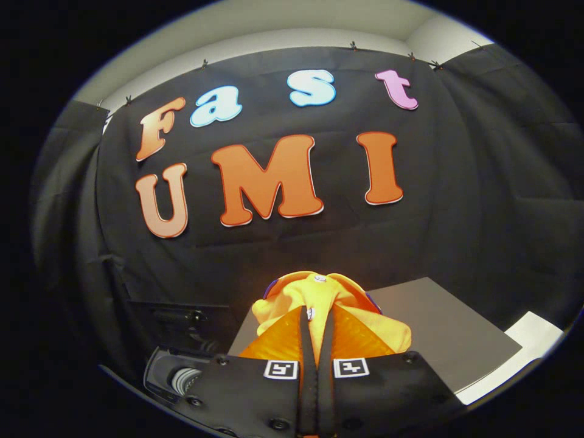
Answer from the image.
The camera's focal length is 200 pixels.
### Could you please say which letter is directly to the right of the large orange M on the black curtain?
The letter I is to the right of the M.

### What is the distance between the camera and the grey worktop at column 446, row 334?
Looks like 16.3 centimetres.

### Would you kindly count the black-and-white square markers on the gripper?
There are two black-and-white square markers on the gripper.

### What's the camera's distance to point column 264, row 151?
Maybe 67.3 centimetres.

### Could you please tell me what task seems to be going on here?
The gripper seems to be picking up or handling a soft yellow-orange item that looks like fabric.

